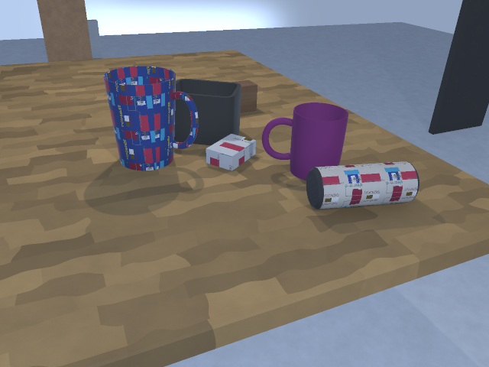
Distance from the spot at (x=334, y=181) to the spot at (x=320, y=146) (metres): 0.078
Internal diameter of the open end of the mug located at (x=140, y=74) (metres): 0.094
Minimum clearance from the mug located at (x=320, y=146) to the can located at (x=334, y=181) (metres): 0.032
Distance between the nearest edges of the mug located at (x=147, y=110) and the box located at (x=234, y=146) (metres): 0.023
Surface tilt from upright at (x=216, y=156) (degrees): 1
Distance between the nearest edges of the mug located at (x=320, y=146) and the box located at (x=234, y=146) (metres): 0.034
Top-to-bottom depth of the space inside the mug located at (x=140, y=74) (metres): 0.125
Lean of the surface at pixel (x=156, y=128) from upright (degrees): 4
